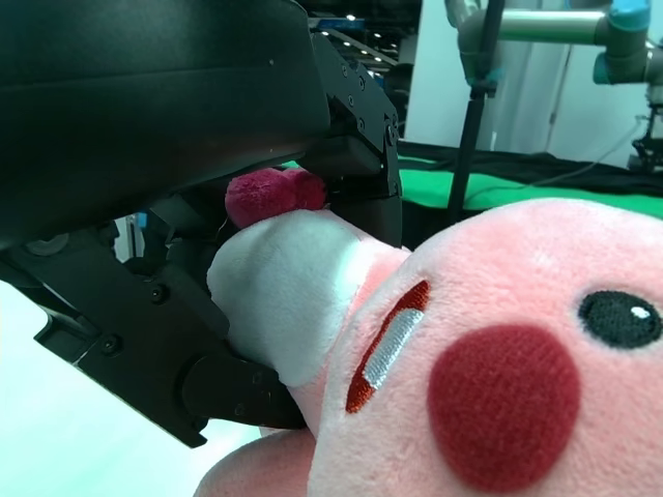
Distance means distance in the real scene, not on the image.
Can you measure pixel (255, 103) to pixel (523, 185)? 0.868 m
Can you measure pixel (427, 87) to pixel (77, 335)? 2.501 m
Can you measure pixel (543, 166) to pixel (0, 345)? 1.063 m
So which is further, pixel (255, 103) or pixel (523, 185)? pixel (523, 185)
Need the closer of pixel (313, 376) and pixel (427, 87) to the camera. pixel (313, 376)
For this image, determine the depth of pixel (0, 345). 0.323 m
